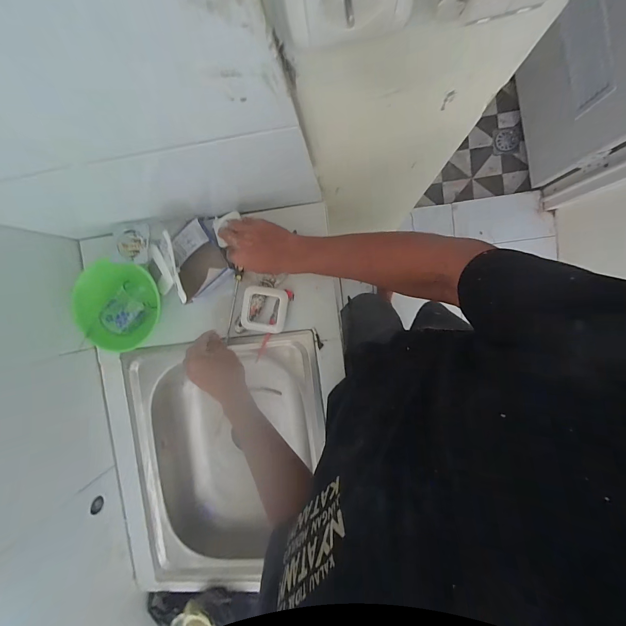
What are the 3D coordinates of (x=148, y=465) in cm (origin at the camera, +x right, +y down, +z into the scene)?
(-33.8, 31.4, 65.2)

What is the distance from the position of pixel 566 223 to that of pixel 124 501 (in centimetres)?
163.4

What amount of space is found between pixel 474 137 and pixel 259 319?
4.477ft

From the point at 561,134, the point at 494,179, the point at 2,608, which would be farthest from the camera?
the point at 494,179

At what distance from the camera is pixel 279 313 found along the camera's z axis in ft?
1.884

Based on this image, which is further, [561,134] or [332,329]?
[561,134]

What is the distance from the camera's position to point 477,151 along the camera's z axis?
4.585ft

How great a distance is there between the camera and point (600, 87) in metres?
0.915

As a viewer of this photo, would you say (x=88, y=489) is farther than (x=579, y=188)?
No

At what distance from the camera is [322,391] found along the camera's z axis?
60.0 cm

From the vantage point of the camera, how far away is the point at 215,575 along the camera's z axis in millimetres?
685

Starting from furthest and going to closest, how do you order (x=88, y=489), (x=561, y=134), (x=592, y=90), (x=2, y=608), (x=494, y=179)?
(x=494, y=179) > (x=561, y=134) > (x=592, y=90) > (x=88, y=489) > (x=2, y=608)

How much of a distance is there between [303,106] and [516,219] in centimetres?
130.8

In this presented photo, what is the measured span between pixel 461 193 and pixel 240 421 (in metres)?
1.348

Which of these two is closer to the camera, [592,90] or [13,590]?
[13,590]

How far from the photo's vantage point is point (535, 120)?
117.2cm

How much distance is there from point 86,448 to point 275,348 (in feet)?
1.400

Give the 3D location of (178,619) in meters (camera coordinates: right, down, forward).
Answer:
(-0.277, 0.631, 0.652)

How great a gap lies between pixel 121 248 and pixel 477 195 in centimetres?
139.4

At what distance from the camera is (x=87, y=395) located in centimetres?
63.4

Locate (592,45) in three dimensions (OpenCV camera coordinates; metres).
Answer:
(0.787, -0.753, 0.892)

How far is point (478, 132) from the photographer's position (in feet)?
4.459

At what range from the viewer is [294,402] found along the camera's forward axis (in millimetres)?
744
